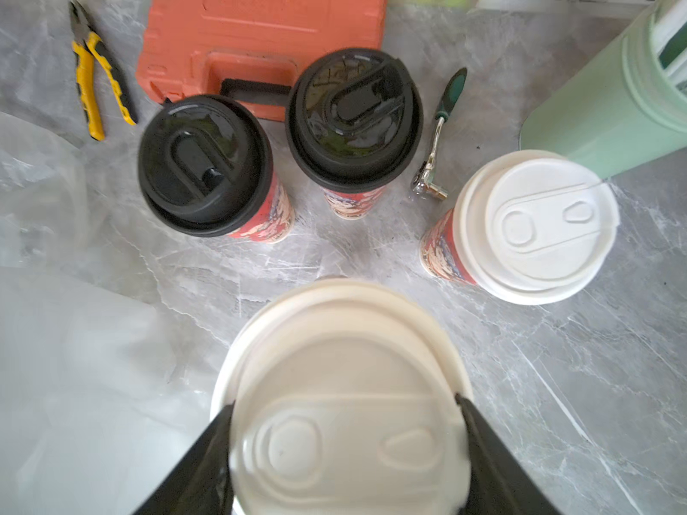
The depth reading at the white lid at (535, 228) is 0.170 meters.
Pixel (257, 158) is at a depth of 0.182 meters.
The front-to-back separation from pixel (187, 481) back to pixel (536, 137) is 0.259 meters.
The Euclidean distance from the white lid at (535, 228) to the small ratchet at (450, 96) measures 0.236 meters.
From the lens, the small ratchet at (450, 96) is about 0.343 meters away.
